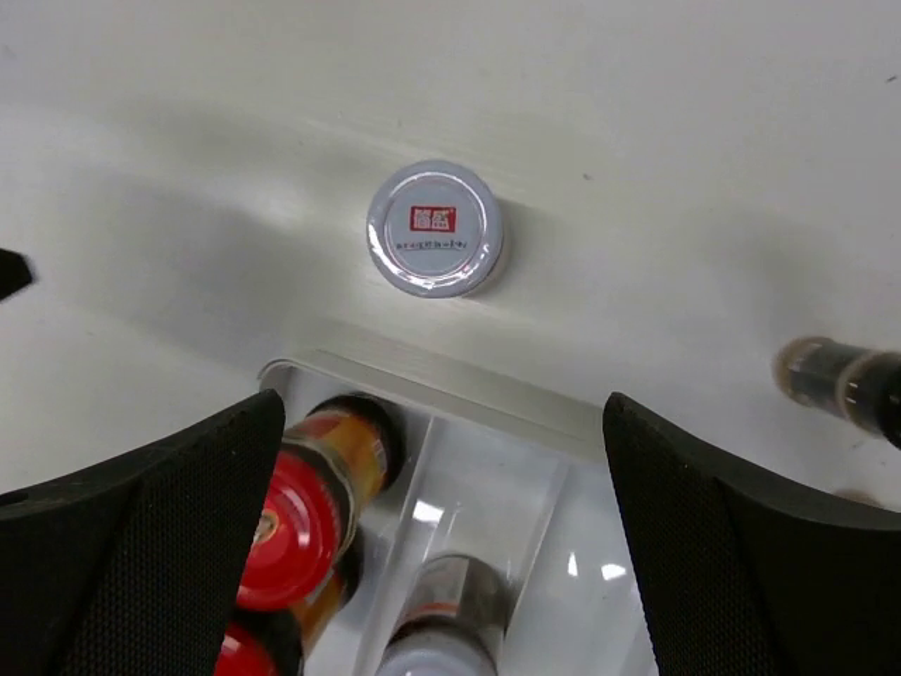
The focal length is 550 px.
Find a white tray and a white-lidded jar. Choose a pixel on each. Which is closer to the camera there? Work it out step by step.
White tray: pixel (489, 493), depth ≈ 34.3 cm
White-lidded jar: pixel (432, 221), depth ≈ 24.4 cm
Comparison: 24.4 < 34.3
Closer: white-lidded jar
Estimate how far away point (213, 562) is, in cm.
10.8
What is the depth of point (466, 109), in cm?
33.1
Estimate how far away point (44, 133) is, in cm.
36.6
